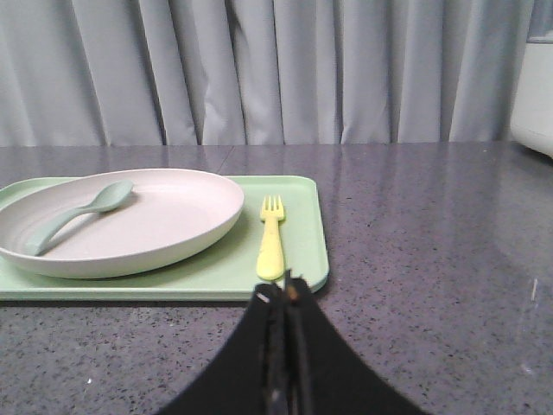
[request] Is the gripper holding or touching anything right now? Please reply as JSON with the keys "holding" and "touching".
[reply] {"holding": null, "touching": null}
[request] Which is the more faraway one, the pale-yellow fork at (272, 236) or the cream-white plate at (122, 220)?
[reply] the cream-white plate
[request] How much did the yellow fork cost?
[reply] Can't tell from the photo.
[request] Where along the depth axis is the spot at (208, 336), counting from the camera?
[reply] 269 millimeters
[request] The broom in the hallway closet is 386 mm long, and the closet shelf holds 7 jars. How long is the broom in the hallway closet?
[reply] 386 mm
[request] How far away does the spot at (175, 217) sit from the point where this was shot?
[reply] 447 millimeters
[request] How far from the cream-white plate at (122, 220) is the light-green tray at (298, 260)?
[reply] 201 millimeters
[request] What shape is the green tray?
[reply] The green tray is rectangular with rounded corners.
